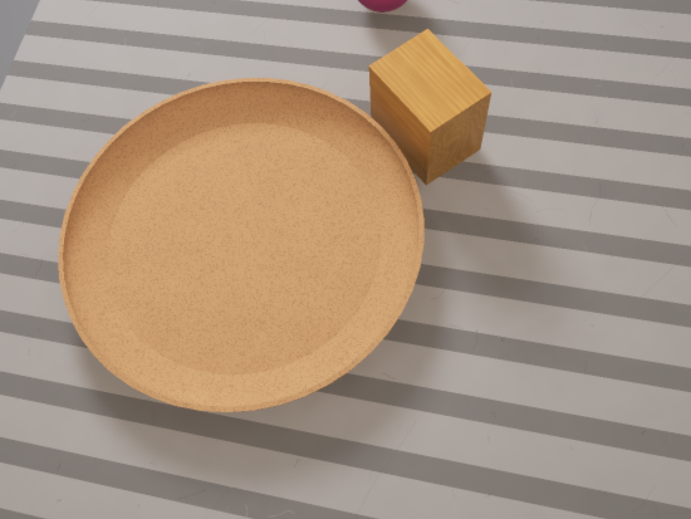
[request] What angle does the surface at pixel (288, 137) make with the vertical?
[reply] Roughly 90°
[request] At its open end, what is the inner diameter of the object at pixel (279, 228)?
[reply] Roughly 27 cm
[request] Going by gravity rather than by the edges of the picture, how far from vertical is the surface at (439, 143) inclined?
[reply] Roughly 0°
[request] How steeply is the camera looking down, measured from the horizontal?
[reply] Roughly 66°
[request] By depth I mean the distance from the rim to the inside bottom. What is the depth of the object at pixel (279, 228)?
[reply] Roughly 2 cm
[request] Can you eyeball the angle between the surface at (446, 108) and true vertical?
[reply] Roughly 90°
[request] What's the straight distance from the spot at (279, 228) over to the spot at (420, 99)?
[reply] Roughly 14 cm
